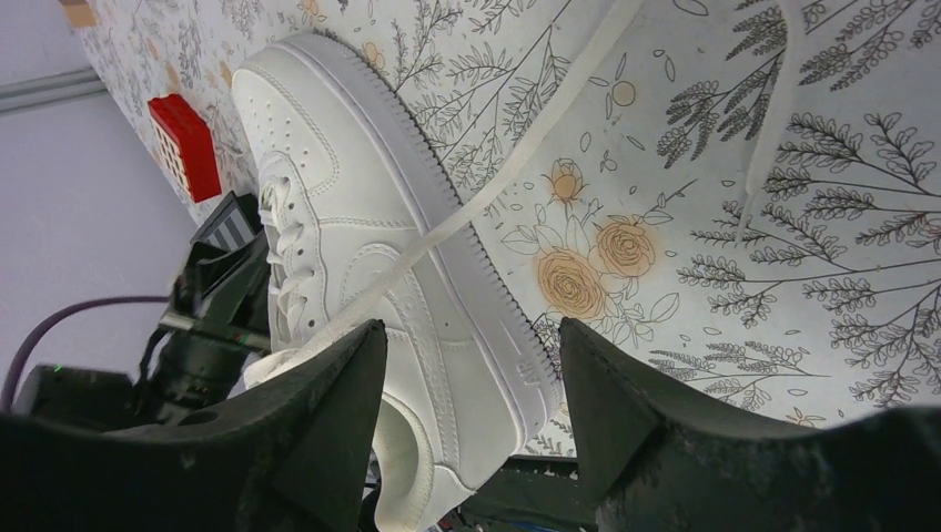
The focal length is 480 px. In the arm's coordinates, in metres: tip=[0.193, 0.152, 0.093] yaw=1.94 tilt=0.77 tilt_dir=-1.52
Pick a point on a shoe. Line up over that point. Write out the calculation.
Shoe: pixel (357, 194)
Where the gripper would land: (620, 217)
Error right in the picture ≈ -0.127 m
Error up in the picture ≈ -0.017 m, ignoring height (the point only appears above the landing spot because of the viewpoint)
Picture right, in the arm's axes = (cos(yaw), sin(yaw)) = (cos(1.94), sin(1.94)) = (-0.361, 0.933)
Picture up, in the arm's axes = (-sin(yaw), cos(yaw)) = (-0.933, -0.361)
Move = error right × picture right + error up × picture up = -0.127 × (-0.361, 0.933) + (-0.017) × (-0.933, -0.361) = (0.062, -0.112) m
Target = tip + move = (0.193, 0.152) + (0.062, -0.112) = (0.255, 0.040) m
Length of the move = √(0.062² + (-0.112)²) = 0.128 m
Lined up before moving (within 0.02 m)? 0.128 ≥ 0.02, so no
